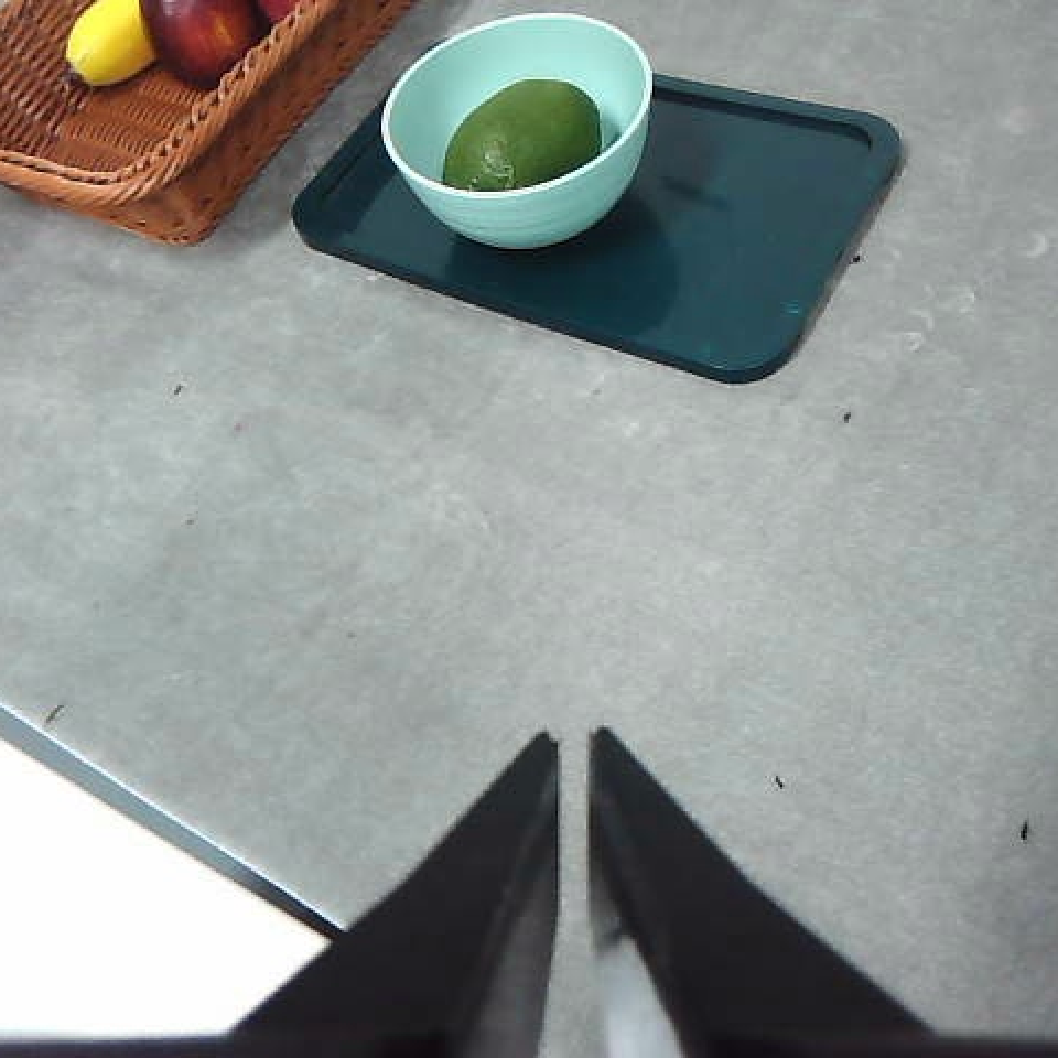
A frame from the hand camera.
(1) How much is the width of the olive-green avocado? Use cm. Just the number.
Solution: 6.6
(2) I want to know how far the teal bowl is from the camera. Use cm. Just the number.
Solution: 41.5
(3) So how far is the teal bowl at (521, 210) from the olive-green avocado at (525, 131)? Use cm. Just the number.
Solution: 4.4
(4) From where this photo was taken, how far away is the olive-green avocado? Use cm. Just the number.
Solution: 43.3
